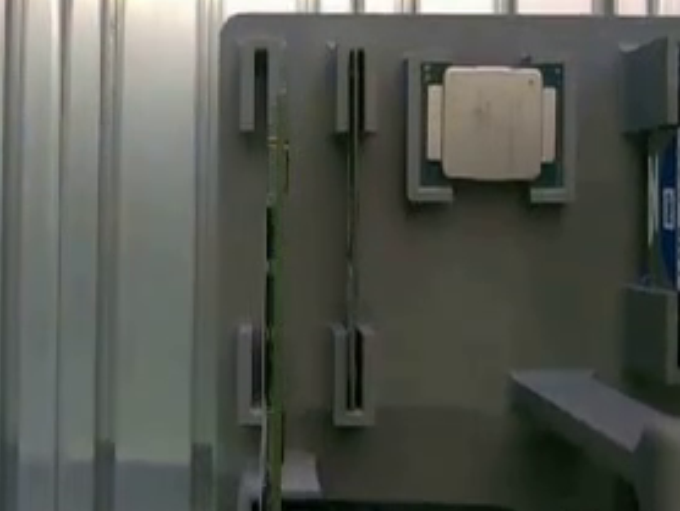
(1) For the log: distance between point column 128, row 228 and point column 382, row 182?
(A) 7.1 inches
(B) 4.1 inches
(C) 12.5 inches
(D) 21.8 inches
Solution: B
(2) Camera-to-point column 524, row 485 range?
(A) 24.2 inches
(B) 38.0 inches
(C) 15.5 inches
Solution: C
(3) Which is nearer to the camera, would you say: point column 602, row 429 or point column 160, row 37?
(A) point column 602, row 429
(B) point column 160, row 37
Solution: A
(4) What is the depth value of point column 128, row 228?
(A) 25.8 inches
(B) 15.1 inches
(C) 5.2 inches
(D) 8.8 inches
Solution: B
